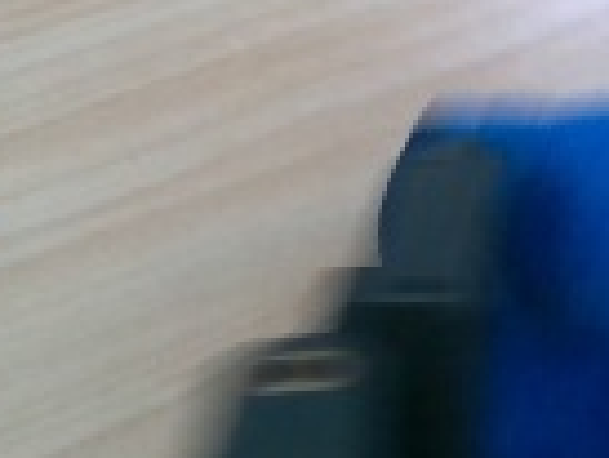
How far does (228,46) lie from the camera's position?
24.1 cm

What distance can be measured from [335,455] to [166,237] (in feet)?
0.49

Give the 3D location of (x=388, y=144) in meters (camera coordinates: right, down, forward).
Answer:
(0.019, -0.019, 0.216)

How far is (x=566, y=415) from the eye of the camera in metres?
0.15

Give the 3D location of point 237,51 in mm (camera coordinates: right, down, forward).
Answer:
(-15, -43, 240)

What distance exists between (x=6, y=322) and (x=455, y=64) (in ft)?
0.36

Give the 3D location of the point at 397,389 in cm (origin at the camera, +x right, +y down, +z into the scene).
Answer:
(0.8, 1.3, 7.7)

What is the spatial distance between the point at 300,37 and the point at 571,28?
6.7 cm

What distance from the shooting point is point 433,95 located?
8.79 inches

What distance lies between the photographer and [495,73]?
0.736 ft

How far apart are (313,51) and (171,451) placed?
0.334 ft

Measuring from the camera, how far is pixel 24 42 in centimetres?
25.2

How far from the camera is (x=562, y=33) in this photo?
0.23 metres

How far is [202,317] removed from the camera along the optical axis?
0.647ft

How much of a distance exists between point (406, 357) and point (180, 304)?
0.13 m

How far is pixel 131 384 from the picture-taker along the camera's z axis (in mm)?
191

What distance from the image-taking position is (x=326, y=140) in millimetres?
220
